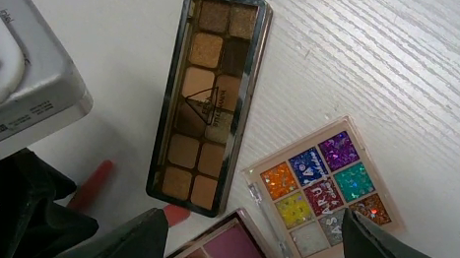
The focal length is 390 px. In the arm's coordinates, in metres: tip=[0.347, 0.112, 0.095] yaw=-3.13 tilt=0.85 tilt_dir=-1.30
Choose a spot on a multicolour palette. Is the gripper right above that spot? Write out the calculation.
Multicolour palette: at (303, 187)
Spot straight below the gripper: (295, 195)
Offset right in the picture ~ 0.005 m
Offset up in the picture ~ 0.004 m
Picture right, in the arm's axes = (cos(yaw), sin(yaw)) = (cos(-3.13), sin(-3.13)) = (-1.000, -0.012)
Picture up, in the arm's axes = (-sin(yaw), cos(yaw)) = (0.012, -1.000)
Move = offset right * picture right + offset up * picture up = 0.005 * (-1.000, -0.012) + 0.004 * (0.012, -1.000) = (-0.005, -0.004) m
Target = tip + move = (0.347, 0.112) + (-0.005, -0.004) = (0.342, 0.108) m
Distance to move = sqrt((-0.005)**2 + (-0.004)**2) = 0.006 m
Lined up (within 0.02 m)? 0.006 < 0.02, so yes
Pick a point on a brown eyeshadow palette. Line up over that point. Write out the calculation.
Brown eyeshadow palette: at (223, 30)
Spot straight below the gripper: (295, 195)
Offset right in the picture ~ -0.044 m
Offset up in the picture ~ 0.095 m
Picture right, in the arm's axes = (cos(yaw), sin(yaw)) = (cos(-3.13), sin(-3.13)) = (-1.000, -0.012)
Picture up, in the arm's axes = (-sin(yaw), cos(yaw)) = (0.012, -1.000)
Move = offset right * picture right + offset up * picture up = -0.044 * (-1.000, -0.012) + 0.095 * (0.012, -1.000) = (0.045, -0.094) m
Target = tip + move = (0.347, 0.112) + (0.045, -0.094) = (0.392, 0.018) m
Distance to move = sqrt(0.045**2 + (-0.094)**2) = 0.104 m
Lined up before moving (within 0.02 m)? 0.104 >= 0.02, so no
